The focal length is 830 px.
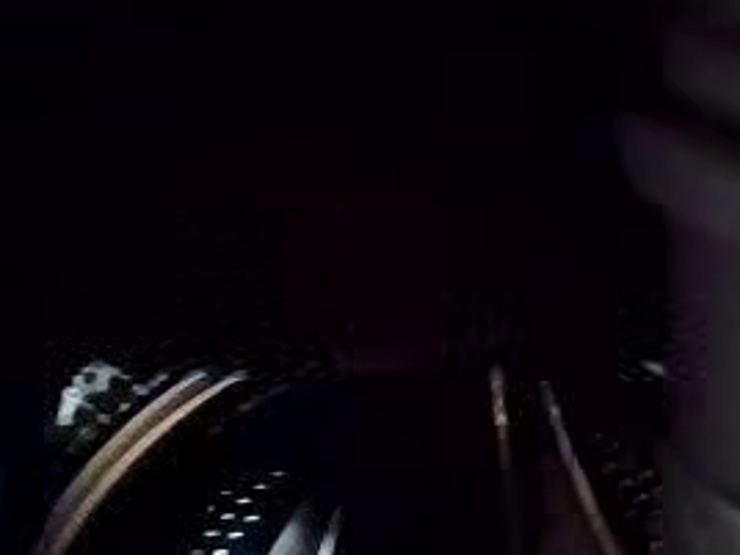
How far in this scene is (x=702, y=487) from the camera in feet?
0.19

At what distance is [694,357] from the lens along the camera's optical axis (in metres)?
0.06

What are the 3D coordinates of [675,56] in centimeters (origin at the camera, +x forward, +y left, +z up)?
(4.7, -1.7, 1.3)

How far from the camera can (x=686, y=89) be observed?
0.05 metres

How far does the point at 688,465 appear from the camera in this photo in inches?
2.29

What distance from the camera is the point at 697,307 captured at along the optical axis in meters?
0.05

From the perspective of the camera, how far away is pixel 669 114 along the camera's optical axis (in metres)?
0.05

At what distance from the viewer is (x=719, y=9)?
0.04m

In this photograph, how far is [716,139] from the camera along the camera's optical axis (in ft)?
0.15

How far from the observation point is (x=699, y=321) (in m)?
0.05
